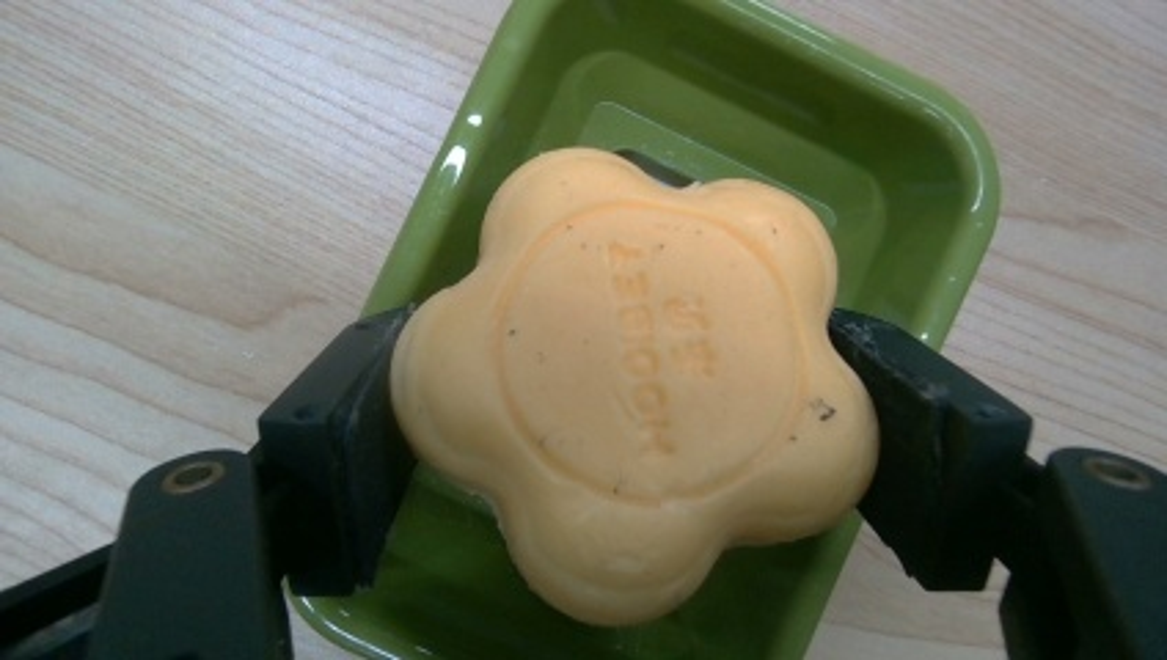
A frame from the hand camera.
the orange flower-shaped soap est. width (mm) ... 54
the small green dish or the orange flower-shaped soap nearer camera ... orange flower-shaped soap
